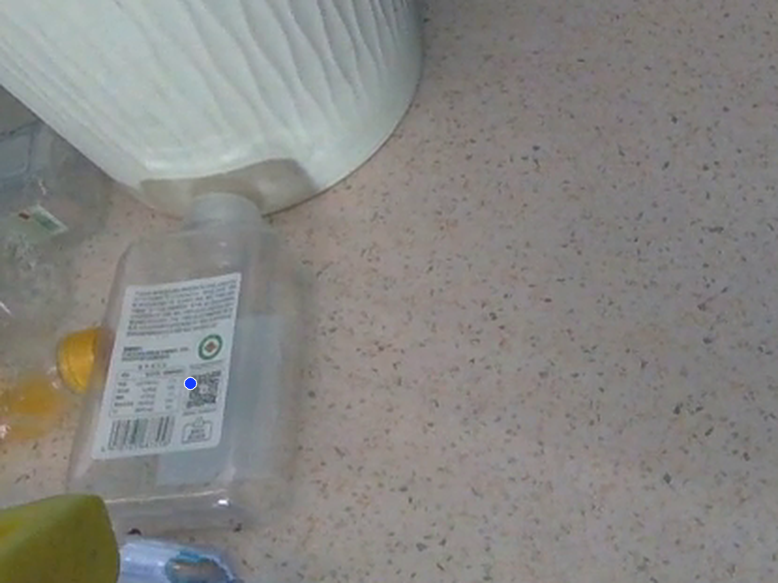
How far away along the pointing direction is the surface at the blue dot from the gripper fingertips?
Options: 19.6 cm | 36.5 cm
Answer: 19.6 cm
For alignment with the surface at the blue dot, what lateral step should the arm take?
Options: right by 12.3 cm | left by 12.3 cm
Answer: left by 12.3 cm
